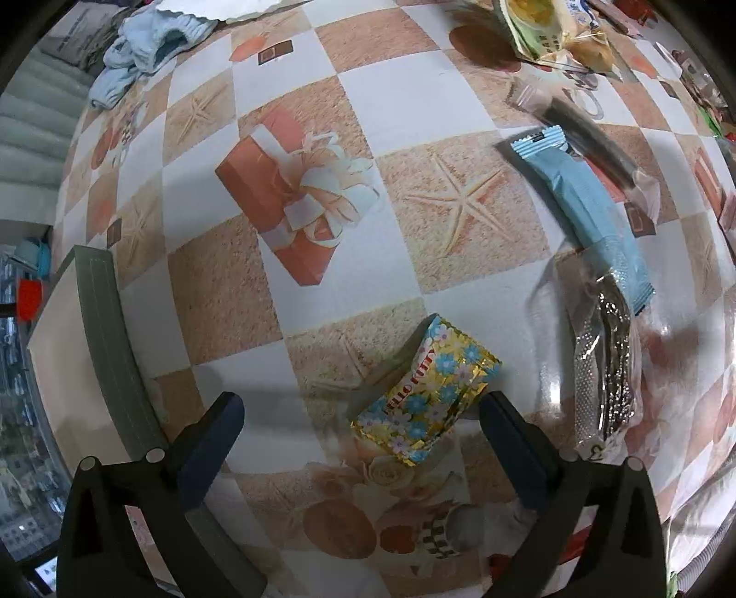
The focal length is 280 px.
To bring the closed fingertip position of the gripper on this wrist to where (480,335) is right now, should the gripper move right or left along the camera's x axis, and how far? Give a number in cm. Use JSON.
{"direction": "right", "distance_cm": 5.4}

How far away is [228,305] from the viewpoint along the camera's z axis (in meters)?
0.142

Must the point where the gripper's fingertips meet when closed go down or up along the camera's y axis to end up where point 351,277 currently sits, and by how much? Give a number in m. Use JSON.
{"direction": "up", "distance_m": 0.051}

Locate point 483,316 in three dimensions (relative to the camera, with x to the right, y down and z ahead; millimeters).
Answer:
(55, 2, 121)

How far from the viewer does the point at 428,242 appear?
125 mm

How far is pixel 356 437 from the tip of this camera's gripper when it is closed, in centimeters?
2.8

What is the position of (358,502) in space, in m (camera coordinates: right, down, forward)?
(-0.002, 0.106, 0.133)

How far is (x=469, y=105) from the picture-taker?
11.8 cm

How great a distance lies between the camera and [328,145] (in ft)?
0.430

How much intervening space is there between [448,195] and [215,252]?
12.7cm

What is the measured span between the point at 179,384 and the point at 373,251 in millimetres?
145

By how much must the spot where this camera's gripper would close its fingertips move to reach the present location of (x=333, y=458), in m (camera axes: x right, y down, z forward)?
(-0.015, 0.042, 0.004)

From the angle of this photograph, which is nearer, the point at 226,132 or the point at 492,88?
the point at 492,88

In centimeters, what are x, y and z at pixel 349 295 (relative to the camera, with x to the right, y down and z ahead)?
(-0.6, -0.8, 13.1)

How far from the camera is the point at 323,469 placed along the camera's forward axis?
0.136 metres

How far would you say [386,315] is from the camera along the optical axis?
0.129 m

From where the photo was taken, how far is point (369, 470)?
0.131m

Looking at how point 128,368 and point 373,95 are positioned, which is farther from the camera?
point 128,368

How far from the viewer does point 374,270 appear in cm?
12.9

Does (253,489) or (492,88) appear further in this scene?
(253,489)

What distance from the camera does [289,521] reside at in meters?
0.141

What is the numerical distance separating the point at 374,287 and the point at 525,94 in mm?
150

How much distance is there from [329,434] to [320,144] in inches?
5.97

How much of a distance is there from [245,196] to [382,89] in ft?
0.330

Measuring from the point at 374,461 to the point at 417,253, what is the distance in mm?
104
